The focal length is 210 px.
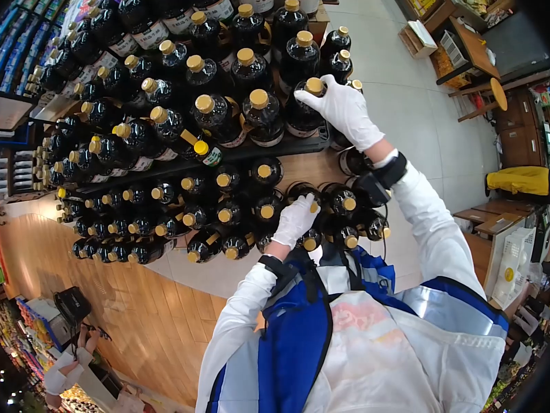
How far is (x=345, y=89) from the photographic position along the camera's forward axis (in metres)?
0.31

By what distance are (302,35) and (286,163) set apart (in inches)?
20.95

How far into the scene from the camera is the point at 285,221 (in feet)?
1.71

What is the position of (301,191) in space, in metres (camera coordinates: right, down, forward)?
(0.081, -0.046, 0.631)

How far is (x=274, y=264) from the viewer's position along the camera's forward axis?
0.46 meters

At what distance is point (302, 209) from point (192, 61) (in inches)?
17.19

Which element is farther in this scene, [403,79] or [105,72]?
[403,79]

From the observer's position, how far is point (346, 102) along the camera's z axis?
312mm

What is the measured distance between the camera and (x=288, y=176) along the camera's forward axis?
0.83 metres

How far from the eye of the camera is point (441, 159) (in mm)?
1557

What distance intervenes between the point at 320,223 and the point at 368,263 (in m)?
0.28

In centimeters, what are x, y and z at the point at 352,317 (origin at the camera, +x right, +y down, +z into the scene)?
(10.7, 15.0, 24.5)

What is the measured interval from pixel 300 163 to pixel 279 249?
0.44 m

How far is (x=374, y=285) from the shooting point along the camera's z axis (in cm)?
42.4

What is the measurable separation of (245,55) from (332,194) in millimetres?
455

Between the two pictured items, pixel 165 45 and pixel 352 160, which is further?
pixel 352 160

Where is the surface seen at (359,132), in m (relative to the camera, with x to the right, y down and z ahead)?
(0.142, -0.122, 0.315)

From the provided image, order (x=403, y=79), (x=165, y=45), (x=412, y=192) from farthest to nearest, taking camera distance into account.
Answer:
1. (x=403, y=79)
2. (x=165, y=45)
3. (x=412, y=192)

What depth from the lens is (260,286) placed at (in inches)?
16.67

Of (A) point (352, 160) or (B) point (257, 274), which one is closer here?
(B) point (257, 274)

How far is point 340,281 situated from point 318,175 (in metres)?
0.48

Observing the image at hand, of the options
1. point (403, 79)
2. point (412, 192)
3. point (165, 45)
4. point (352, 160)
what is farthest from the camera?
point (403, 79)

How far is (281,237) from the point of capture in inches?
19.69
